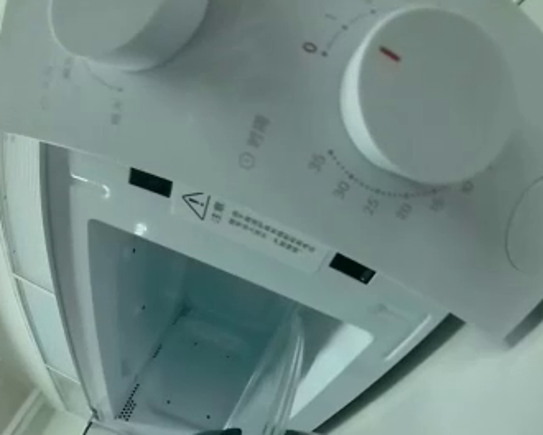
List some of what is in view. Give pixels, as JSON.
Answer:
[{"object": "plate", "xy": [269, 404]}]

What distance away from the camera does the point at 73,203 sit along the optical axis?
11.7cm

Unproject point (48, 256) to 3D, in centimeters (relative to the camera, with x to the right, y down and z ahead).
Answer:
(-13.9, 1.4, 12.4)

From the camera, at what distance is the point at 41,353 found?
1432mm

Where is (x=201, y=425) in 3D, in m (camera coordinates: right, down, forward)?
(-0.102, 0.286, 0.258)

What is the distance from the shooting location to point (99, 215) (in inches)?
4.66

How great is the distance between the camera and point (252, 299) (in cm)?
42.0

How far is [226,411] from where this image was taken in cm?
29.3

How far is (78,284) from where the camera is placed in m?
0.138

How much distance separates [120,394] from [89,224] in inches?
9.42

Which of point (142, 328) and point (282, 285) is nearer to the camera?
point (282, 285)

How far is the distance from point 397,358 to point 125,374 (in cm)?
30.6

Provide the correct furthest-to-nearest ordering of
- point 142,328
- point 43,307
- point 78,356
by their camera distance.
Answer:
point 43,307 > point 142,328 > point 78,356

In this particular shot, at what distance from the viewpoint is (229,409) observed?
29.7cm

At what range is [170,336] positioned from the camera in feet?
1.218

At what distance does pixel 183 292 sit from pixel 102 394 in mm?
240

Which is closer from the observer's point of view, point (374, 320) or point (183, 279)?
point (374, 320)

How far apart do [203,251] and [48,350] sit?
239.9cm
